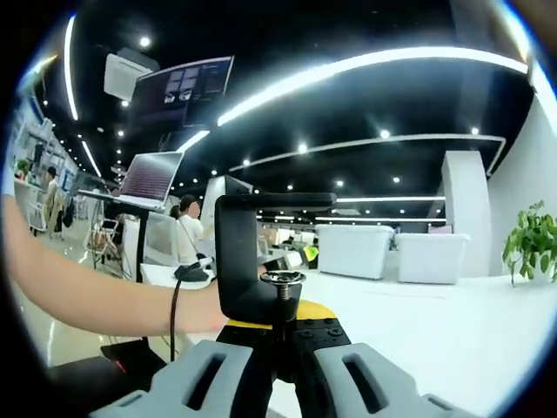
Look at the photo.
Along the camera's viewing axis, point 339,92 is 6.9 feet out.
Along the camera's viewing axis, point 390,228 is 2.7 feet out.
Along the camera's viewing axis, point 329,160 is 12.9 feet out.
